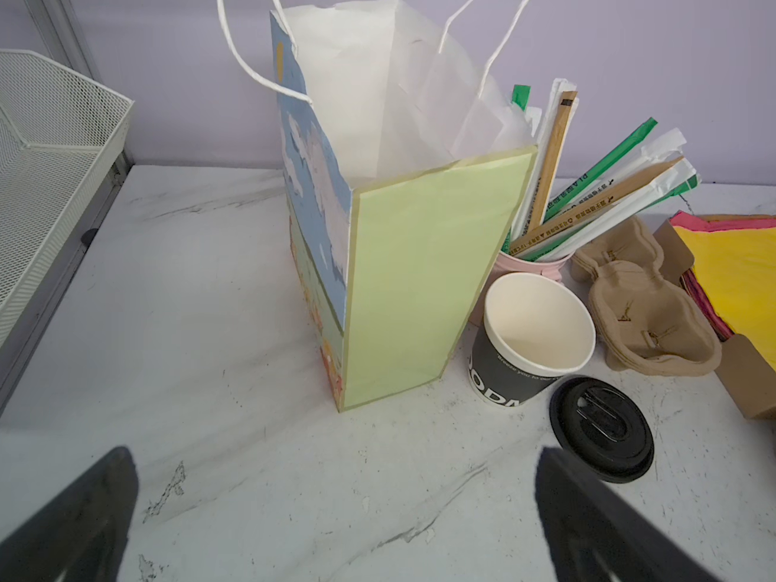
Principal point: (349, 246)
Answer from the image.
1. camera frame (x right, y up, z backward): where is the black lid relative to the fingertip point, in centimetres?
(24.1, -10.8, -27.2)
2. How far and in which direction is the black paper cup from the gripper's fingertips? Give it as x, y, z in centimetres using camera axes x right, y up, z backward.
(18.2, -3.5, -27.7)
